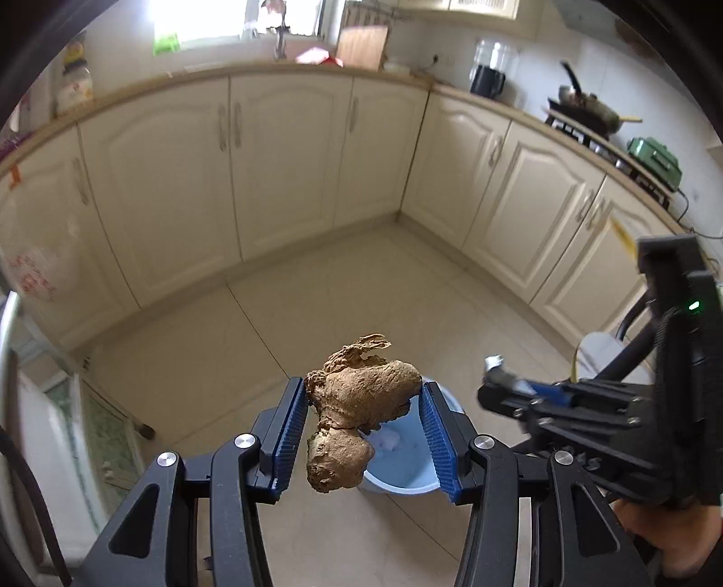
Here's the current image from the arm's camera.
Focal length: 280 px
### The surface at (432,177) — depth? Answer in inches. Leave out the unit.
48

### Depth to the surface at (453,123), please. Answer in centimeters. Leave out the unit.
97

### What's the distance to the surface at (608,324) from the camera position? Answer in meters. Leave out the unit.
0.85

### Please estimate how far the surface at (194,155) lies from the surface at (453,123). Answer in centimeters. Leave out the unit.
100

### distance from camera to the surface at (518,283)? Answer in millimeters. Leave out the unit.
1149

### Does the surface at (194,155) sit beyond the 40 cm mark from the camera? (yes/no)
yes

